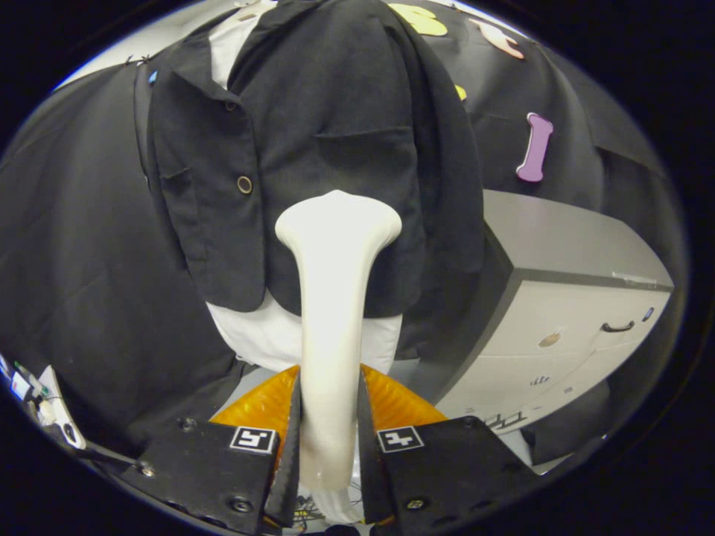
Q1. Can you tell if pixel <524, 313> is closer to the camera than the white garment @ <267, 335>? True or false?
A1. True

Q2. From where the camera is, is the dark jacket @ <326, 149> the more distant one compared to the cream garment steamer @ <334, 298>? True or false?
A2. True

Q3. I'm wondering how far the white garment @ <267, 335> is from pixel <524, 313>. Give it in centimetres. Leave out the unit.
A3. 40.6

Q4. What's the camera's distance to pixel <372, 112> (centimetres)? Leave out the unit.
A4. 20.2

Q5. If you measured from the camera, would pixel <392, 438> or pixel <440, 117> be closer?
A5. pixel <392, 438>

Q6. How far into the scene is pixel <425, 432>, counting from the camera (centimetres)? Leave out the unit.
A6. 6.3

